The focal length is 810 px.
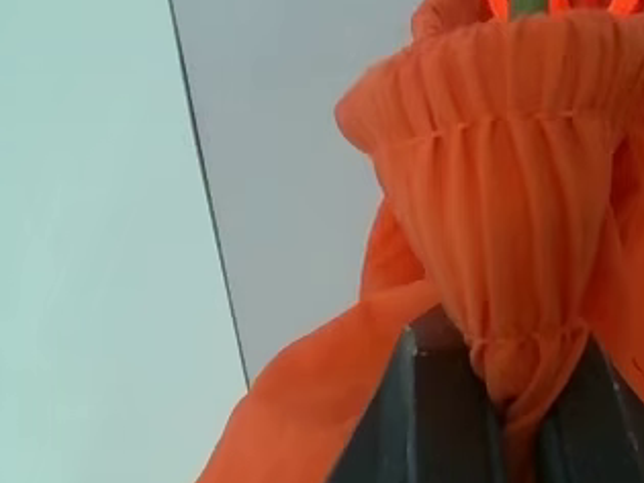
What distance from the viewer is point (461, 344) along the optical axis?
0.07m

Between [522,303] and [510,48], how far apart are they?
0.02m

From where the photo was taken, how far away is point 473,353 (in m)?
0.07

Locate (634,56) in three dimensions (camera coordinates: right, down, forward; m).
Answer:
(0.027, -0.016, 0.067)

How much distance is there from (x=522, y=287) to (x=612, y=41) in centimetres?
2.2

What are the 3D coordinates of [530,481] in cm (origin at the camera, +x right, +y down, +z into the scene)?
(1.8, 2.1, 6.7)

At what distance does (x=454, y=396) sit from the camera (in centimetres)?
6.7

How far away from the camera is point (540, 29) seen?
0.209 feet

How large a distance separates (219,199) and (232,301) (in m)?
0.04

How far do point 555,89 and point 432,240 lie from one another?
0.02m

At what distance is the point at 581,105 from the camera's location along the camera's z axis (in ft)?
0.22

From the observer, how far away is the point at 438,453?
0.06 meters

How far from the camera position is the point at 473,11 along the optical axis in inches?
3.99

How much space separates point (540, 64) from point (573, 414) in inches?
1.15

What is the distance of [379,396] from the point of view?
0.227 feet

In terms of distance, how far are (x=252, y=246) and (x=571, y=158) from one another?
210 mm

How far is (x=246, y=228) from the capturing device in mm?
274

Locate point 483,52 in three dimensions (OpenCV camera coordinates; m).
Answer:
(0.013, -0.015, 0.065)
